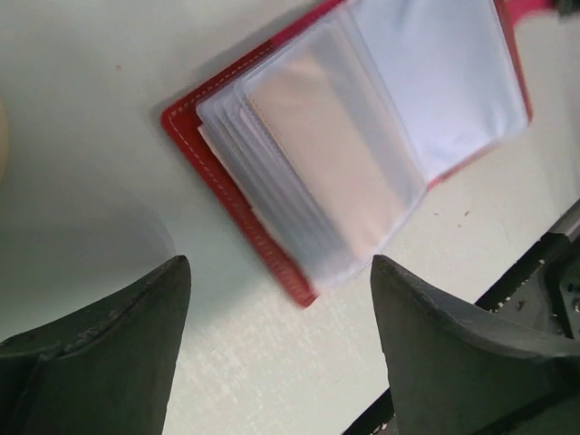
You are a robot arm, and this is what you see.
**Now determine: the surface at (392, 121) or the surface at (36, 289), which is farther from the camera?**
Of the surface at (392, 121) and the surface at (36, 289), the more remote from the camera is the surface at (392, 121).

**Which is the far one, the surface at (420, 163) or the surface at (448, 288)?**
In terms of distance to the camera, between the surface at (420, 163) and the surface at (448, 288) the larger belongs to the surface at (448, 288).

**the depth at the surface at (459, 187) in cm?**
Looking through the camera, the surface at (459, 187) is about 22.5 centimeters away.

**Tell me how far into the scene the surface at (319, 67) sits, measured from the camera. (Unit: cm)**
The camera is separated from the surface at (319, 67) by 15.7 centimeters.

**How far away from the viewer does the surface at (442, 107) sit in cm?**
Along the camera's viewing axis, the surface at (442, 107) is 17.8 centimeters out.

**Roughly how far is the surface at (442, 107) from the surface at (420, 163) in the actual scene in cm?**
From the surface at (442, 107) to the surface at (420, 163) it is 2.7 centimeters.

